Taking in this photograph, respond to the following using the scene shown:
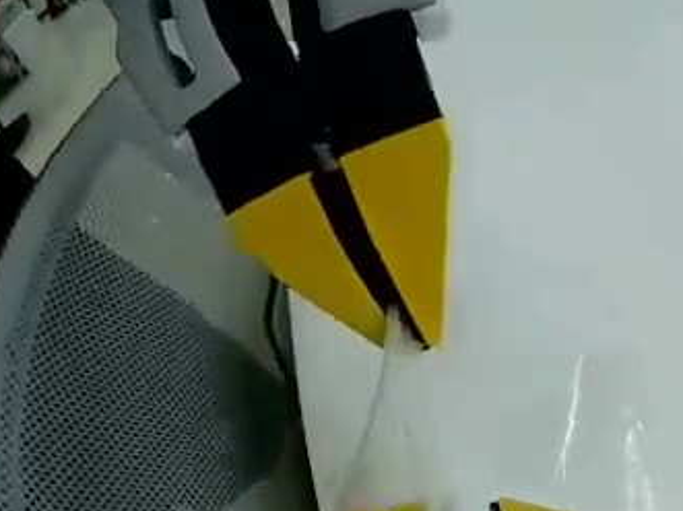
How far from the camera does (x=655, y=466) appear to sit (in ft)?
0.608

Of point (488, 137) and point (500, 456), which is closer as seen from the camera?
point (500, 456)

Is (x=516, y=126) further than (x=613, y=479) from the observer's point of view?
Yes

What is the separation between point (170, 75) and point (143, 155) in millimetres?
203

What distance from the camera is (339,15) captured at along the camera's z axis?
0.075 meters

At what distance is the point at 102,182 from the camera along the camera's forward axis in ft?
0.767

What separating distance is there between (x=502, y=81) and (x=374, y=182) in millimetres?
385

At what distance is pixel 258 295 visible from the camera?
0.304 m

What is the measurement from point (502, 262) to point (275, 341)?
0.163 meters

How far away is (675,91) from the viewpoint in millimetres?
373

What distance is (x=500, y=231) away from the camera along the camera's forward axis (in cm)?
29.6

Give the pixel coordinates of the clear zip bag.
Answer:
(428, 441)

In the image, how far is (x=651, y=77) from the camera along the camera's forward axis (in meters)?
0.391

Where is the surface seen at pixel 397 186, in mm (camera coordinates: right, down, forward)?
(11, -14, 85)

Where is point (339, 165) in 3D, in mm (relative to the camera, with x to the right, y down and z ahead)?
(-1, -18, 88)

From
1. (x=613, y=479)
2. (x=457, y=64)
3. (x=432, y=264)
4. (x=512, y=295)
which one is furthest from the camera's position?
(x=457, y=64)

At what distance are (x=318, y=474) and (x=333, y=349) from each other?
0.256 feet

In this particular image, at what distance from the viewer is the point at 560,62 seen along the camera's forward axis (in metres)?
0.413
